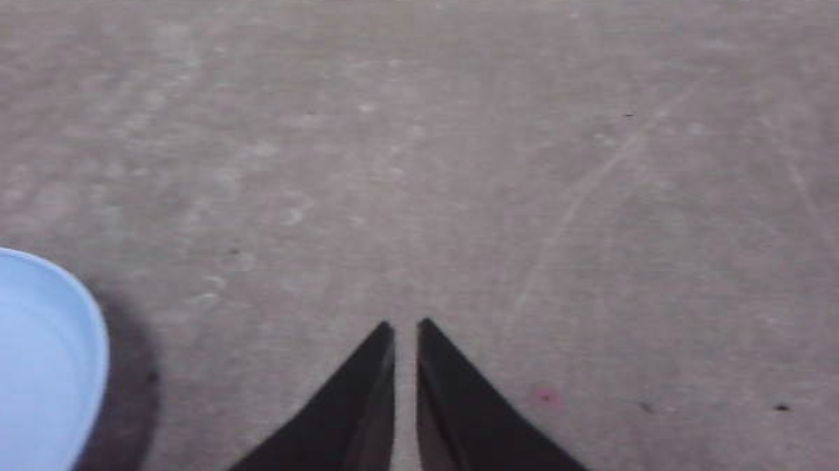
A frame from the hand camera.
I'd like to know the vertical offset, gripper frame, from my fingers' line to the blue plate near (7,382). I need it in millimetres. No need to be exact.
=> down by 93
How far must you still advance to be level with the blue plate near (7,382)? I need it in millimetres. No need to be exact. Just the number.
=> 107
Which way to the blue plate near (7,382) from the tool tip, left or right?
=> left
